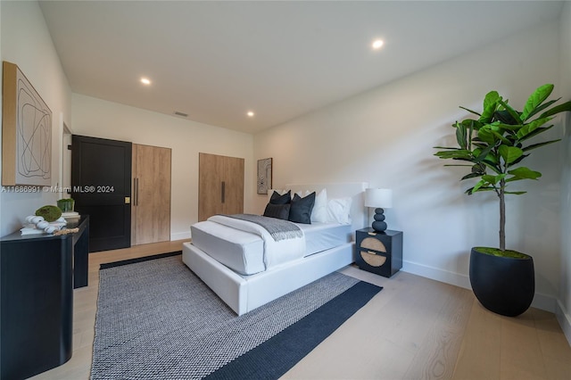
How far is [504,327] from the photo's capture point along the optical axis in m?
1.70

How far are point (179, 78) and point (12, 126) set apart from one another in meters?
2.06

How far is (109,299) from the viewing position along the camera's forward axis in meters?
2.06

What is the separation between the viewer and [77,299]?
2068 mm

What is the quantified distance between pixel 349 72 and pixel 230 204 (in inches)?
159

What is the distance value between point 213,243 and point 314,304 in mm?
1256

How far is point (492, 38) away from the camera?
222cm

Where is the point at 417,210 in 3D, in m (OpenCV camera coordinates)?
(1.76, 0.28, 2.78)

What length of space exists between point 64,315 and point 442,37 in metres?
3.97

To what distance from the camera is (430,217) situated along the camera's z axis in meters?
2.66

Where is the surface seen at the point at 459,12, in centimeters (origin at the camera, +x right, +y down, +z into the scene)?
(157, -161, 188)

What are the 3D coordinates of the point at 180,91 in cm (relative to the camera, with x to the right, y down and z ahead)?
(-171, -161, 338)

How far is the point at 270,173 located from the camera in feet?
17.2

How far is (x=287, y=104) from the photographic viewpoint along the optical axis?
3.94m

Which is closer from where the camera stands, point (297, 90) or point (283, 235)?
point (283, 235)

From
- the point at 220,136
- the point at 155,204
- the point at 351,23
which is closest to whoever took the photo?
the point at 351,23

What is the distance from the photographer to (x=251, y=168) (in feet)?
19.4

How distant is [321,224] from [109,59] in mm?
3502

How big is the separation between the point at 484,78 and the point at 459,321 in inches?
100

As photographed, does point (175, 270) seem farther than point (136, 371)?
Yes

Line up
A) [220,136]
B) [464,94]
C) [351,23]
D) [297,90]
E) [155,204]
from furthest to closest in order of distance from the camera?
[220,136], [155,204], [297,90], [464,94], [351,23]

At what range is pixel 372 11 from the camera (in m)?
1.88
